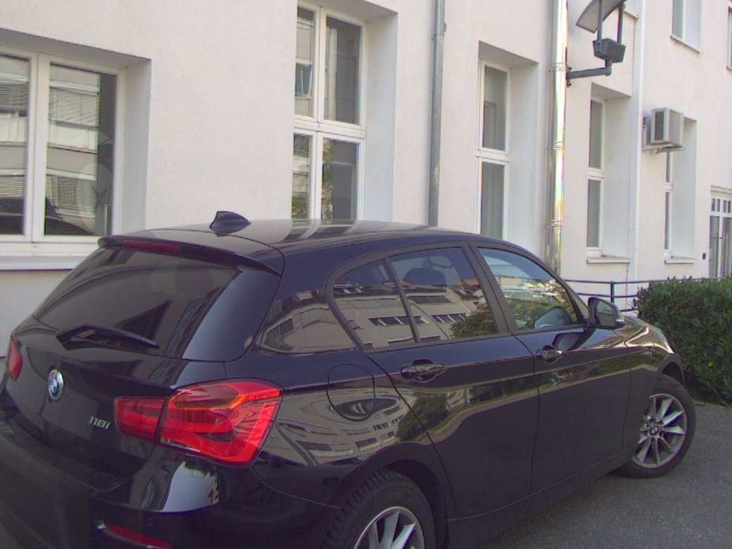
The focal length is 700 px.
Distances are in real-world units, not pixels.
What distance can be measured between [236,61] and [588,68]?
5.50 m

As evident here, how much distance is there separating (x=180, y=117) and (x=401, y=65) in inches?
109

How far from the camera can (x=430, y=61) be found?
7.20 m

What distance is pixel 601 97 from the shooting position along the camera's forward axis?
11343 mm

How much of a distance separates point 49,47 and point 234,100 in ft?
4.82

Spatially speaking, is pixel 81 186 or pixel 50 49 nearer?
pixel 50 49

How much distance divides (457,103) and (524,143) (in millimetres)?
1655

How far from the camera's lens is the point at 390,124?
703 cm

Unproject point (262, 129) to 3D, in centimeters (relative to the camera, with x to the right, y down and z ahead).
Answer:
(-88, -117, 575)

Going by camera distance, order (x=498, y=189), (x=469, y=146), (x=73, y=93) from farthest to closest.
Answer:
(x=498, y=189), (x=469, y=146), (x=73, y=93)

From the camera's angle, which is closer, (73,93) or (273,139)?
(273,139)

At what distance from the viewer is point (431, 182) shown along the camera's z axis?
7.47m

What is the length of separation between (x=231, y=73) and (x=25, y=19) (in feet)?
5.52

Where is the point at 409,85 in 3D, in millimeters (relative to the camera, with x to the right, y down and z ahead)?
(433, -1862, 7141)

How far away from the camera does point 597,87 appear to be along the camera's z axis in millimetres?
10889

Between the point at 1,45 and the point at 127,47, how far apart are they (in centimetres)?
85

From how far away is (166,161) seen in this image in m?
5.10

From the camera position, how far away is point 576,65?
9.64m

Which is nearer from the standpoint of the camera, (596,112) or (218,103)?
(218,103)

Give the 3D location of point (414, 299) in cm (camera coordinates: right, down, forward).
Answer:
(21, 10, 318)

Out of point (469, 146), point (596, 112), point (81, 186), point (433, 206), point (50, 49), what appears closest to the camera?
point (50, 49)

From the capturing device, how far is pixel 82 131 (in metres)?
8.87

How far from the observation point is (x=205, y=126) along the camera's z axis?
5.33 metres
